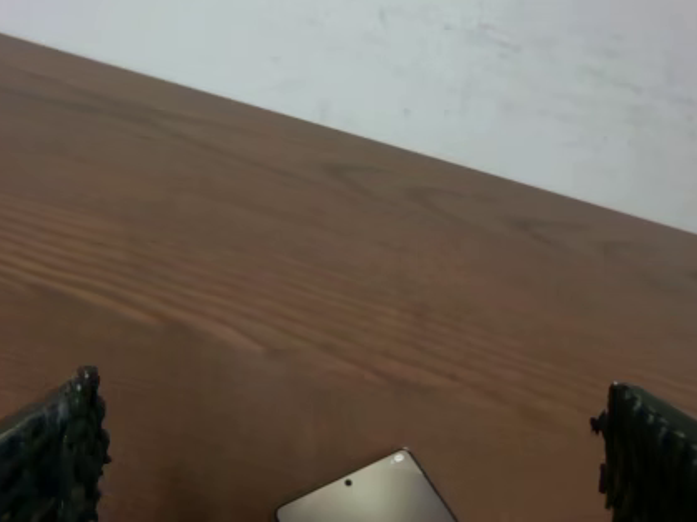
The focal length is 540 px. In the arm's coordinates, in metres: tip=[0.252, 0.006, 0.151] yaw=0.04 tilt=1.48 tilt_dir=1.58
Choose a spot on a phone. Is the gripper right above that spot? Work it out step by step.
Phone: at (385, 494)
Going straight down, the gripper lands: below the image
Error right in the image ≈ 0.052 m
Error up in the image ≈ 0.084 m
Image right, in the arm's axes = (cos(yaw), sin(yaw)) = (cos(0.04), sin(0.04)) = (0.999, 0.040)
Image up, in the arm's axes = (-sin(yaw), cos(yaw)) = (-0.040, 0.999)
Move = error right × image right + error up × image up = 0.052 × (0.999, 0.040) + 0.084 × (-0.040, 0.999) = (0.049, 0.086) m
New position = tip + move = (0.252, 0.006) + (0.049, 0.086) = (0.301, 0.092) m
Length of the move = √(0.049² + 0.086²) = 0.099 m
Lined up (within 0.02 m)? 0.099 ≥ 0.02, so no
